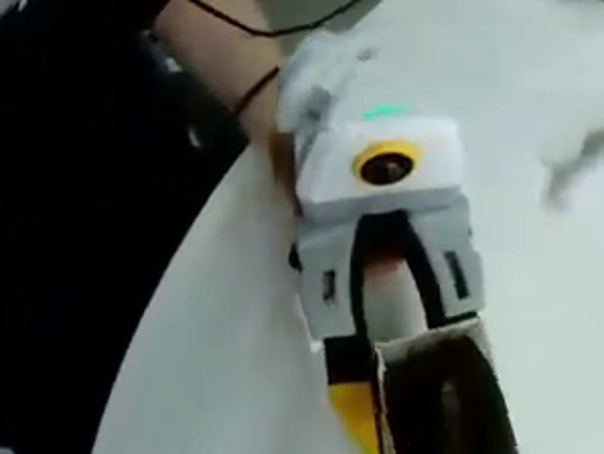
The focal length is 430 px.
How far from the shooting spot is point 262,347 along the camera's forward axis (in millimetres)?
285

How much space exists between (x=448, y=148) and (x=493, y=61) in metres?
0.268

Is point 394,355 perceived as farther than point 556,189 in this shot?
No

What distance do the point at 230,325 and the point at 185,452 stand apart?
0.094 metres

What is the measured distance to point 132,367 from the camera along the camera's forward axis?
0.292m

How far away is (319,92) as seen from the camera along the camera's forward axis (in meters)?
0.177

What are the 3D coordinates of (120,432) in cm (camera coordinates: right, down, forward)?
(-14.7, 13.3, 27.4)

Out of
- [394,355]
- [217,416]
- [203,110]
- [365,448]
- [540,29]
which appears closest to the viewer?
[394,355]

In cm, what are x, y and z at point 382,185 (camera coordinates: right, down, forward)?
(3.5, -1.8, 18.9)

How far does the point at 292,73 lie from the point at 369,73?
33 millimetres

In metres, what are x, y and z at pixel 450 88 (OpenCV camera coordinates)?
(0.124, -0.130, 0.363)

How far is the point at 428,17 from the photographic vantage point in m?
0.411

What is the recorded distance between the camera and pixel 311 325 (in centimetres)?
20.0

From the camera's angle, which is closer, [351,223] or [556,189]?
[351,223]

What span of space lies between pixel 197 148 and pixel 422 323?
0.330m

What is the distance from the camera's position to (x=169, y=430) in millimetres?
270

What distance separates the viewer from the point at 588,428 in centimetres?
22.8

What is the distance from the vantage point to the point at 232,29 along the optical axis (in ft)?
1.109

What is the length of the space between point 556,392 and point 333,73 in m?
0.252

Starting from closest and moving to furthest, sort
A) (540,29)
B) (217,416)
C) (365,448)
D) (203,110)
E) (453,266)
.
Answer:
(365,448) → (453,266) → (217,416) → (540,29) → (203,110)

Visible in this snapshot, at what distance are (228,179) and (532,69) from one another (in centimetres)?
30.3

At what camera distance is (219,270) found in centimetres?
31.1

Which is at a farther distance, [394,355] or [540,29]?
[540,29]
